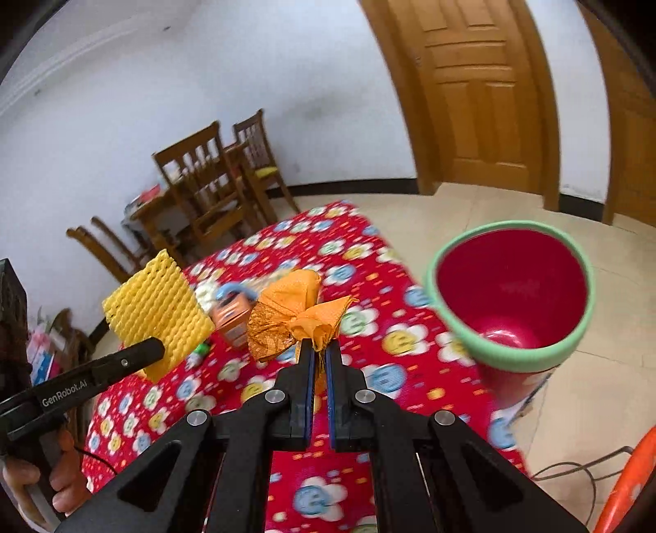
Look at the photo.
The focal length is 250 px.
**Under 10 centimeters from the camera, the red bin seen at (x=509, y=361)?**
no

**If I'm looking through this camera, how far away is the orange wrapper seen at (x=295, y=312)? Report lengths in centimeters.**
The depth of the orange wrapper seen at (x=295, y=312) is 13.8 centimeters.

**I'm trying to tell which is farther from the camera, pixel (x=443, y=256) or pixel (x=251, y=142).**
Between pixel (x=443, y=256) and pixel (x=251, y=142), the greater distance from the camera belongs to pixel (x=251, y=142).

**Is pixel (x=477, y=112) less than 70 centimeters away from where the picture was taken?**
no

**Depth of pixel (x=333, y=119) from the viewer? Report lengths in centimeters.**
Looking through the camera, pixel (x=333, y=119) is about 159.2 centimeters away.

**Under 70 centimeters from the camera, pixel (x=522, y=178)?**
no

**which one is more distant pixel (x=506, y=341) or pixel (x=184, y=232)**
Between pixel (x=506, y=341) and pixel (x=184, y=232), the one lying at greater depth is pixel (x=184, y=232).

